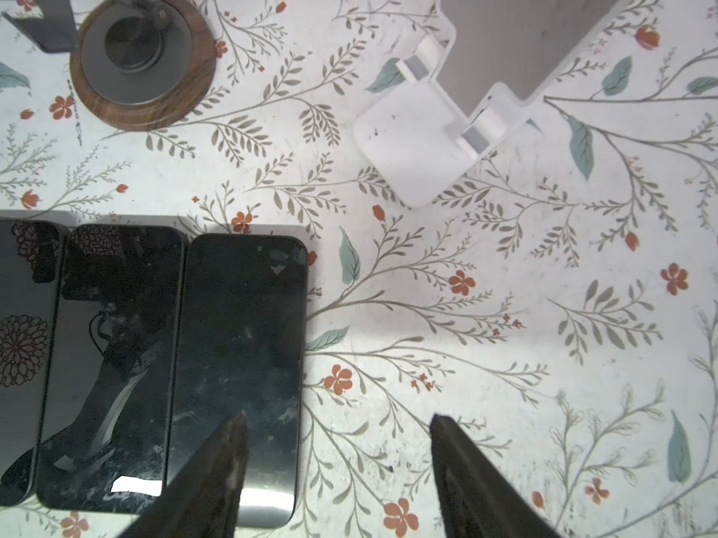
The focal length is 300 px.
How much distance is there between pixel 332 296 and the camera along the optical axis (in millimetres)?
180

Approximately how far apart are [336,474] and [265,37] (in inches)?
10.26

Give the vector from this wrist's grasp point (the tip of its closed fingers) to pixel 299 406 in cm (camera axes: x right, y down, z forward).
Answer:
(-2.6, 2.2, 6.9)

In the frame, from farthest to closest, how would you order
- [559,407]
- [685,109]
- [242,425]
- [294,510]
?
1. [685,109]
2. [559,407]
3. [294,510]
4. [242,425]

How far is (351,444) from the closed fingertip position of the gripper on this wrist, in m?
0.089

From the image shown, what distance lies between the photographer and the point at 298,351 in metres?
0.166

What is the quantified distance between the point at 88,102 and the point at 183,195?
8.4 centimetres

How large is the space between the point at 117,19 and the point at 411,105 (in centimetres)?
19.5

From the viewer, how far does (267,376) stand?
0.538 feet

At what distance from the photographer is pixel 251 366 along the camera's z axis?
6.46 inches

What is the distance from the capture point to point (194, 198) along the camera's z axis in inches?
7.16

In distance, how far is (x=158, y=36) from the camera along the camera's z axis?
177mm

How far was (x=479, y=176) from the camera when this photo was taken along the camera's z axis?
0.635 ft

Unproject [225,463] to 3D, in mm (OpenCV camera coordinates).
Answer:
(-35, 48, 78)

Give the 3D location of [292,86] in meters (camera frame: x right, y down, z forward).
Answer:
(-0.045, -0.113, 0.193)

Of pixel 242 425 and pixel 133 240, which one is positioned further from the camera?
pixel 133 240

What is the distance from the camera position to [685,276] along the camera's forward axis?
194 mm

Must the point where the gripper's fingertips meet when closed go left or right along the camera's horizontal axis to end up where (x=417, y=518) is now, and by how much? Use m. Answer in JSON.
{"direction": "right", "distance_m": 0.039}

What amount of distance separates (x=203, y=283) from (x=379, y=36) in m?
0.189

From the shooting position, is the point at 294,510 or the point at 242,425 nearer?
the point at 242,425

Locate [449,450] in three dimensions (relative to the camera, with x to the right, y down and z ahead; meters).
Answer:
(0.024, 0.045, 0.082)

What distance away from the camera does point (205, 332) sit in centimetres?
16.4

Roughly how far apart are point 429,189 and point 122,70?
0.666 feet

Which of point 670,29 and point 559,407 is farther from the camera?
point 670,29

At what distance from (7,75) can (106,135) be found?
0.270ft

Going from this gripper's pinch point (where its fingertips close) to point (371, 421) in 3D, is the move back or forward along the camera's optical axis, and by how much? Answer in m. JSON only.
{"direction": "forward", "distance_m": 0.079}

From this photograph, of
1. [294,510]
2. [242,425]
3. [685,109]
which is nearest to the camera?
[242,425]
